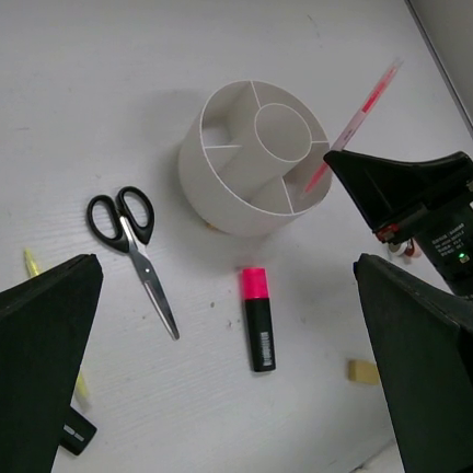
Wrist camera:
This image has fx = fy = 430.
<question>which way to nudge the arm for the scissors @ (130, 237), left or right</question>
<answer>left</answer>
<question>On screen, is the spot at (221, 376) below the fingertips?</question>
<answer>yes</answer>
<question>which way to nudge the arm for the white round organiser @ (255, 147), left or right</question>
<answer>right</answer>
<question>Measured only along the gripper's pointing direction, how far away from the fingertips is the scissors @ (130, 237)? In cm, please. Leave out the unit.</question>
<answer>16.5</answer>
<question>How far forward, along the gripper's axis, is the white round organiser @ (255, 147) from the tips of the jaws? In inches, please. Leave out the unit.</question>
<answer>8.2</answer>
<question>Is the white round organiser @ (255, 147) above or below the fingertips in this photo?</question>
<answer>above</answer>
